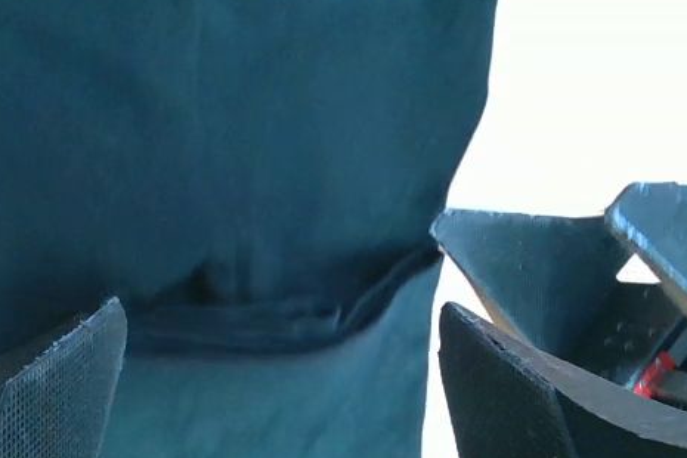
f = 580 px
Compute the distance between the fingertips and the black cloth located at [195, 99]. I need it in m. -> I'd put it at 0.070m.
